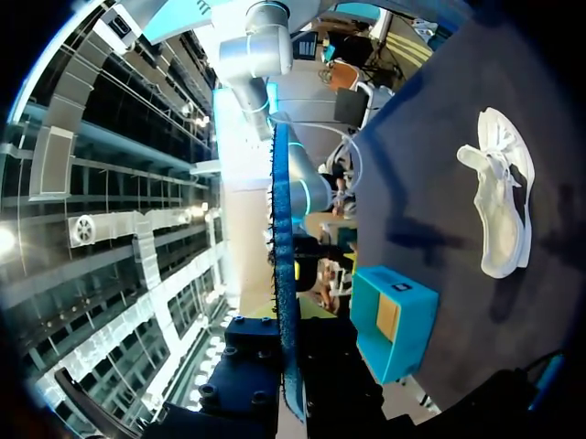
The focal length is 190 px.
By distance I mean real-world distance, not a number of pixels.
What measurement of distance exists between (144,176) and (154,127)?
141.0 cm

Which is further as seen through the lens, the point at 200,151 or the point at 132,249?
the point at 200,151

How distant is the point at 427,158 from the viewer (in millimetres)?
425

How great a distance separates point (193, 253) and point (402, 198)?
6.179 m

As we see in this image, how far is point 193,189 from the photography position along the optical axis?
594.0 cm

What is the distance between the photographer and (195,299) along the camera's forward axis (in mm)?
5275

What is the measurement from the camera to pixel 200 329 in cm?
507.1

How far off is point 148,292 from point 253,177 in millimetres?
3470

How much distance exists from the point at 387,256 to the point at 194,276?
18.019ft

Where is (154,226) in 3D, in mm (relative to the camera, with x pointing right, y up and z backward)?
(-3161, -45, -3670)

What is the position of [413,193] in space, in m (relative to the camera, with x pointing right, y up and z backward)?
(0.383, 0.097, -0.517)

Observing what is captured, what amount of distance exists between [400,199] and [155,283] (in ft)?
15.406

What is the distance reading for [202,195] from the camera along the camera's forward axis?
21.141ft

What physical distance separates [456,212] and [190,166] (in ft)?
20.929

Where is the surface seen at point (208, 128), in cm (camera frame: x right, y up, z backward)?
(-311.2, 360.3, -616.0)

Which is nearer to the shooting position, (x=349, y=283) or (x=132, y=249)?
(x=349, y=283)

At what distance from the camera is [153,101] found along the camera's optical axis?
351.1 centimetres

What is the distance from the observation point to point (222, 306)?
239.56 inches

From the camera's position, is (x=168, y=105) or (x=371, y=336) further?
(x=168, y=105)

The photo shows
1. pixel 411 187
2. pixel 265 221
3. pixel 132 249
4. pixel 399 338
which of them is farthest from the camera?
pixel 132 249

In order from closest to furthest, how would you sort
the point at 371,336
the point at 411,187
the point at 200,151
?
the point at 411,187 < the point at 371,336 < the point at 200,151

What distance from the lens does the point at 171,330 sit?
354.8cm

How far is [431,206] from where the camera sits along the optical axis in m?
0.434
